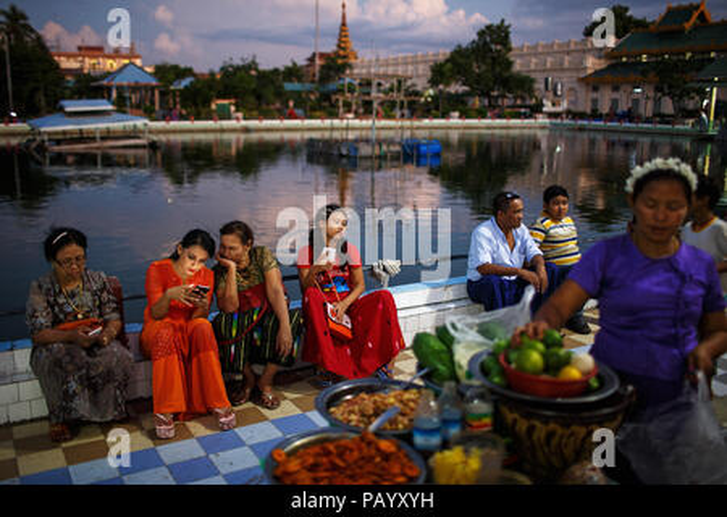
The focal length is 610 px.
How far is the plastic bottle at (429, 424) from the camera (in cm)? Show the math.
Edges: (427, 390), (426, 451)
Real span: about 21.8 cm
Span in pixels = sqrt((427 - 426)^2 + (451 - 390)^2) = 61 px
Distance = focal length * real span / span in pixels = 610 * 21.8 / 61 = 218.0 cm
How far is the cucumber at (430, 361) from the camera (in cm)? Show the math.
Edges: (425, 331), (441, 384)
Real span: about 22.7 cm
Span in pixels = sqrt((441 - 425)^2 + (384 - 331)^2) = 55 px
Distance = focal length * real span / span in pixels = 610 * 22.7 / 55 = 251.8 cm
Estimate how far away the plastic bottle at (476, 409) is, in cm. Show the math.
Edges: (478, 387), (478, 431)
Real span: about 16.1 cm
Span in pixels = 431 - 387 = 44 px
Distance = focal length * real span / span in pixels = 610 * 16.1 / 44 = 223.2 cm
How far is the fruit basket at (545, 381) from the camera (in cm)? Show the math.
Edges: (499, 360), (596, 374)
Real span: about 31.9 cm
Span in pixels = sqrt((596 - 499)^2 + (374 - 360)^2) = 98 px
Distance = focal length * real span / span in pixels = 610 * 31.9 / 98 = 198.6 cm
